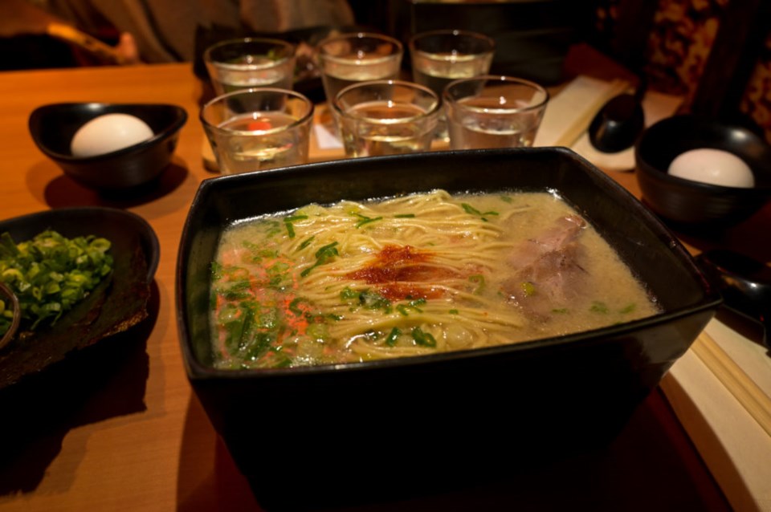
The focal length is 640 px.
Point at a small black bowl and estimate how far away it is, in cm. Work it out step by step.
Pixel: (114, 162)
Edge pixels: (32, 138), (175, 148)
Span in pixels = sqrt((175 - 32)**2 + (148 - 138)**2) = 143 px
True span ~ 9.5 cm
Distance = focal length * true span / span in pixels = 640 * 9.5 / 143 = 42.5 cm
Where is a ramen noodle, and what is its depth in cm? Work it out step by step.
Pixel: (414, 280)
Edge pixels: (214, 293), (622, 264)
Span in pixels = sqrt((622 - 214)**2 + (293 - 264)**2) = 409 px
True span ~ 18.5 cm
Distance = focal length * true span / span in pixels = 640 * 18.5 / 409 = 28.9 cm
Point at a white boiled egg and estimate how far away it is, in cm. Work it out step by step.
Pixel: (712, 168)
Edge pixels: (672, 161), (754, 176)
Span in pixels = sqrt((754 - 672)**2 + (176 - 161)**2) = 83 px
True span ~ 5.1 cm
Distance = focal length * true span / span in pixels = 640 * 5.1 / 83 = 39.3 cm
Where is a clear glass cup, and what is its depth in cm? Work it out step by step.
Pixel: (258, 129)
Edge pixels: (206, 132), (310, 125)
Span in pixels = sqrt((310 - 206)**2 + (132 - 125)**2) = 104 px
True span ~ 6.5 cm
Distance = focal length * true span / span in pixels = 640 * 6.5 / 104 = 40.0 cm
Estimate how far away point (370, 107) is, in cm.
45.1
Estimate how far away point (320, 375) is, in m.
0.210
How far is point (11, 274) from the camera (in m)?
0.331
